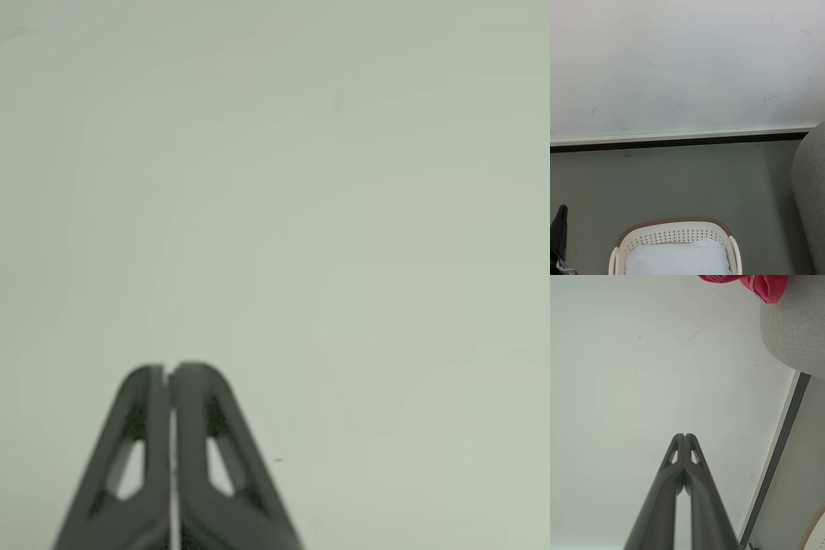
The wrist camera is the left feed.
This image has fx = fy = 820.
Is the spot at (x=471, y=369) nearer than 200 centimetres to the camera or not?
Yes.

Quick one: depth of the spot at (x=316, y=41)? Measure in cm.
The scene depth at the spot at (x=316, y=41) is 61.4 centimetres.

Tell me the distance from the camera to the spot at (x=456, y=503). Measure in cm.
The z-distance from the camera to the spot at (x=456, y=503) is 85.8 centimetres.

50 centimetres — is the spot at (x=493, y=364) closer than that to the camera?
No.

